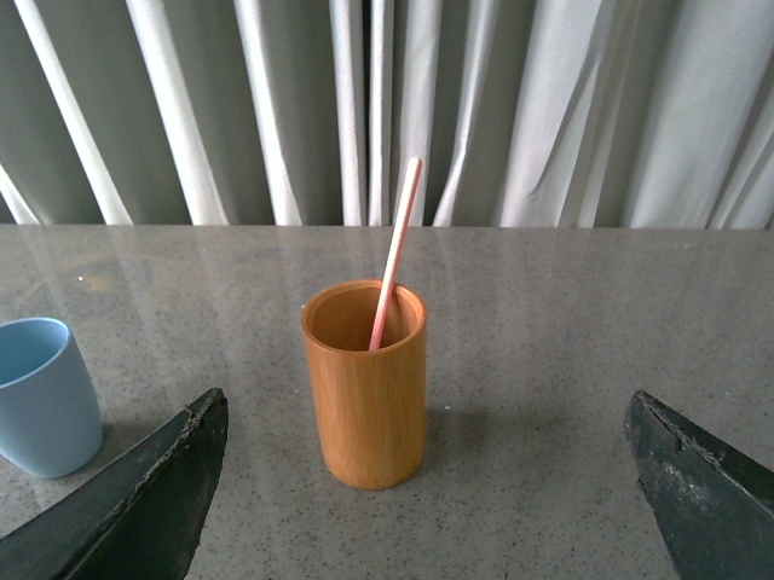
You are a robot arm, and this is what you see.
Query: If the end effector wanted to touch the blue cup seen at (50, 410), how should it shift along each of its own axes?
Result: 23.4 cm left, 15.8 cm down and 16.2 cm forward
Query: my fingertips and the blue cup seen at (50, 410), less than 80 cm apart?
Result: yes
